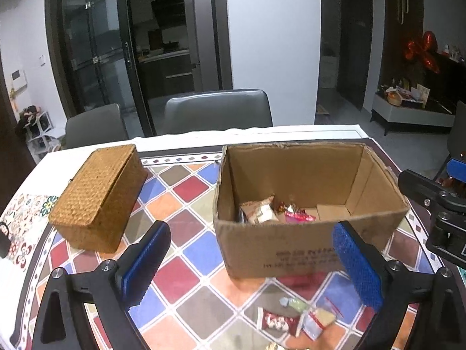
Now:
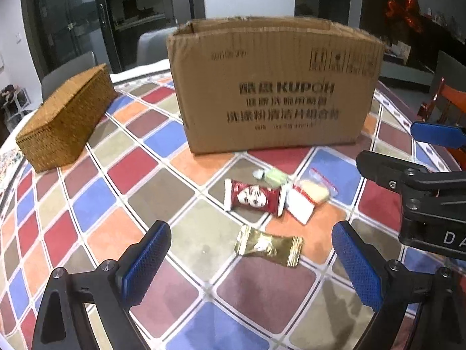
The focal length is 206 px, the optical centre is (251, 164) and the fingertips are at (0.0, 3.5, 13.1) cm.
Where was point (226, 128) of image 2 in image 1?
[261, 269]
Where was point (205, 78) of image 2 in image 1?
[248, 248]
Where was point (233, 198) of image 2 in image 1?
[264, 323]
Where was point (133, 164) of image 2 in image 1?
[176, 275]
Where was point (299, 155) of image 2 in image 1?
[317, 281]
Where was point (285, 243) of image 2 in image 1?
out of view
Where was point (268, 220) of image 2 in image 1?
[288, 336]
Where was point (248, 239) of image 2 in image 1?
out of view
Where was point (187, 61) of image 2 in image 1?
[233, 238]
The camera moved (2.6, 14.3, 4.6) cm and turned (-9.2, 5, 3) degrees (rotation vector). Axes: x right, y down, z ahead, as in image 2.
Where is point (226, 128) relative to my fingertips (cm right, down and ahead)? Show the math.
Same point in image 1: (261, 269)
Lens distortion: too large to triangulate
Depth ≈ 23.4 cm
Right of the camera = (x - centre x) × depth / focal length = (226 - 251) × 23.4 / 206 = -2.8 cm
Down from the camera = (y - centre y) × depth / focal length = (128 - 164) × 23.4 / 206 = -4.1 cm
From the fingertips = (right, down, depth) - fingertips = (-2.8, -4.1, 23.4) - (0.0, 3.5, 13.1) = (-2.8, -7.6, 10.3) cm
If I closed now, would that point be between the fingertips? no
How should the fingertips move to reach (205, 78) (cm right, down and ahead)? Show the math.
Same point in image 1: (248, 248)
Lens distortion: too large to triangulate
Depth ≈ 18.4 cm
Right of the camera ≈ -4.5 cm
Down from the camera ≈ -8.4 cm
From the fingertips = (right, down, depth) - fingertips = (-4.5, -8.4, 18.4) - (0.0, 3.5, 13.1) = (-4.5, -11.9, 5.3) cm
If I closed now, would that point be between the fingertips? no
